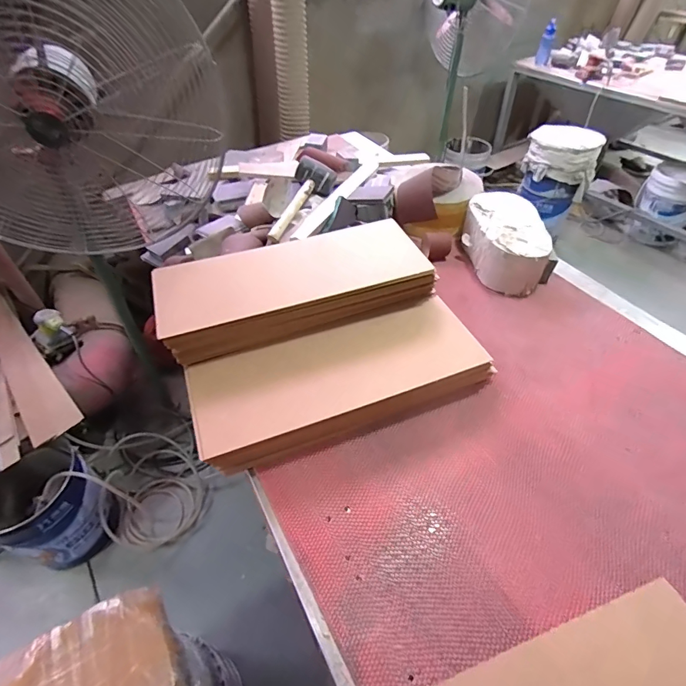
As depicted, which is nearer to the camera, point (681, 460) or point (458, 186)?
point (681, 460)

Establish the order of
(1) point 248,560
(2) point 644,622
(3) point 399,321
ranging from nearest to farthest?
1. (2) point 644,622
2. (3) point 399,321
3. (1) point 248,560

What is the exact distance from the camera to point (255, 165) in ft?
4.252

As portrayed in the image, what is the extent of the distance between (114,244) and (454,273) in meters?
0.913

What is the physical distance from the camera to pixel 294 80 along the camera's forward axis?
1.573 m

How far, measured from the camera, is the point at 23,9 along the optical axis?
0.741 m

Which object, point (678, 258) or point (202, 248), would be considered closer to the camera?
point (202, 248)

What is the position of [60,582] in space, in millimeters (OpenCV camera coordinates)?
(-850, 721, 1227)

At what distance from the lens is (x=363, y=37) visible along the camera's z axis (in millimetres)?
2092

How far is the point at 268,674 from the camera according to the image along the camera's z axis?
3.409ft

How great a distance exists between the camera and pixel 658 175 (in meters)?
2.012

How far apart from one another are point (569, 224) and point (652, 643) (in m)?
2.331

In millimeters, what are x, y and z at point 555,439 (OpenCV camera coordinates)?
(381, 172, 729)

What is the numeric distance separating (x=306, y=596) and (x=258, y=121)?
81.77 inches

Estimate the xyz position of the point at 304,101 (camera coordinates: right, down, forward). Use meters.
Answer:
(-0.156, -0.983, 1.657)

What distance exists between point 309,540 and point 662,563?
20.44 inches

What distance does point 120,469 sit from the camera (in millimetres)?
1462

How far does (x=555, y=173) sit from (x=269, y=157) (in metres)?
1.323

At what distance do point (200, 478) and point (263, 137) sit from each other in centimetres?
168.7

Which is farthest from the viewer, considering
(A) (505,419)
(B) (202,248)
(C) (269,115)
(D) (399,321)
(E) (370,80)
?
(E) (370,80)

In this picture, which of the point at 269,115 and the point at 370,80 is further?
the point at 370,80

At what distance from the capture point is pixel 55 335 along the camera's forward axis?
4.389 feet

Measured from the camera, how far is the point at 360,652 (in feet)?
1.727
